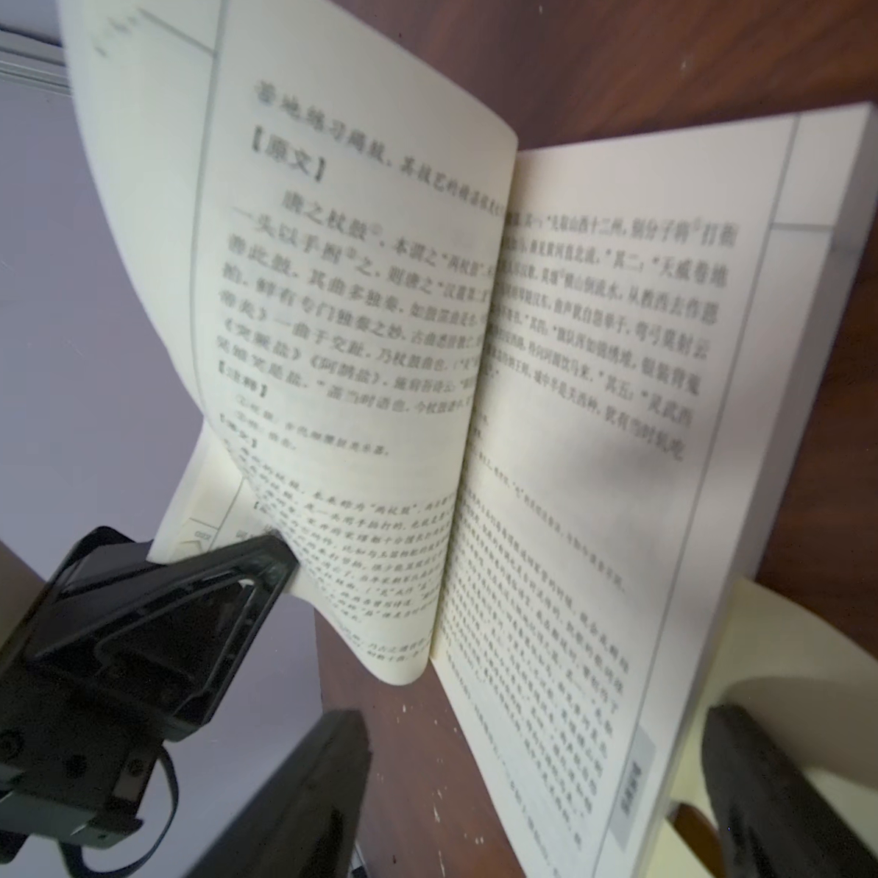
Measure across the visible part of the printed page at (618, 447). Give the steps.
Physical size ≈ 19.4 cm
Opposite edges: (506, 828), (713, 126)
Apparent size = √((713 - 506)² + (828 - 126)²) = 732 px
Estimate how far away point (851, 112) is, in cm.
6.9
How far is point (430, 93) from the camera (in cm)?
9.8
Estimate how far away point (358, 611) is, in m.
0.170
